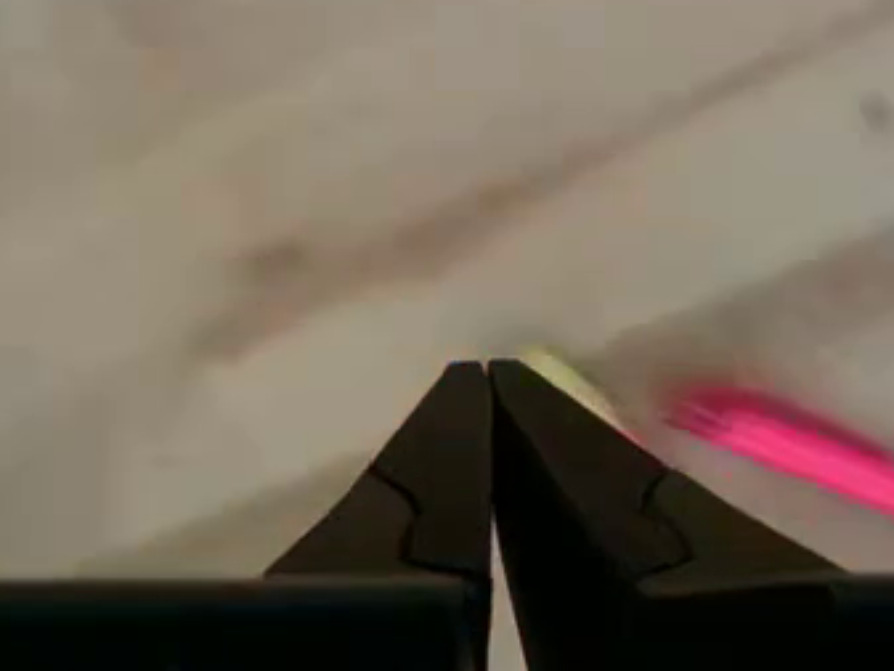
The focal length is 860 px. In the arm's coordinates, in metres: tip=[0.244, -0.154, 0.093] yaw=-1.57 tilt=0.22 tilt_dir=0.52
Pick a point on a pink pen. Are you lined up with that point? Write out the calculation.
Pink pen: at (754, 425)
Where the gripper would land: (490, 249)
Error right in the image ≈ 0.062 m
Error up in the image ≈ -0.040 m
Image right, in the arm's axes = (cos(yaw), sin(yaw)) = (cos(-1.57), sin(-1.57)) = (0.001, -1.000)
Image up, in the arm's axes = (-sin(yaw), cos(yaw)) = (1.000, 0.001)
Move = error right × image right + error up × image up = 0.062 × (0.001, -1.000) + (-0.040) × (1.000, 0.001) = (-0.040, -0.062) m
New position = tip + move = (0.244, -0.154) + (-0.040, -0.062) = (0.204, -0.216) m
Length of the move = √((-0.040)² + (-0.062)²) = 0.074 m
Lined up (within 0.02 m)? 0.074 ≥ 0.02, so no
